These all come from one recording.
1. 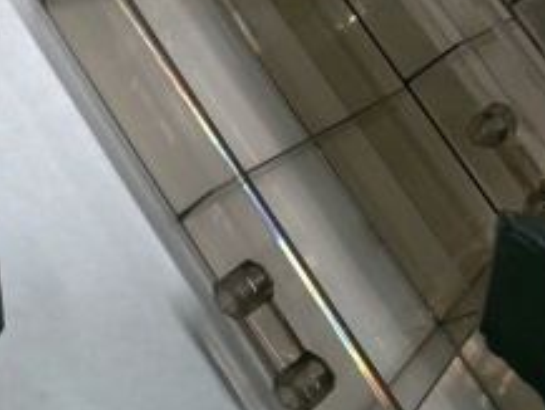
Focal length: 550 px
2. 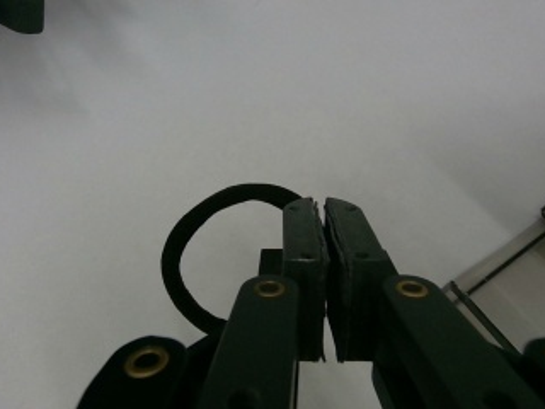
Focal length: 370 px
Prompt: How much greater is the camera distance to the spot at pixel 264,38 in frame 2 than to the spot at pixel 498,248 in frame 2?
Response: Roughly 83 millimetres.

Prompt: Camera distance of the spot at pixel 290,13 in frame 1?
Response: Roughly 182 millimetres.

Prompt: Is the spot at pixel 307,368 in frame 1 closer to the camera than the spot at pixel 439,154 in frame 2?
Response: Yes.

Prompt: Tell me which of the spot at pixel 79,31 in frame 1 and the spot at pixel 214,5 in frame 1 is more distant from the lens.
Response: The spot at pixel 214,5 in frame 1.

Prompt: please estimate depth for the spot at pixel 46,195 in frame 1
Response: Roughly 122 millimetres.

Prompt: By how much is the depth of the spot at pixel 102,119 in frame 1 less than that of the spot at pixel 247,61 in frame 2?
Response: 91 millimetres.

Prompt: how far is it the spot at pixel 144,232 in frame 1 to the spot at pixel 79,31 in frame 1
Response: Roughly 56 millimetres.

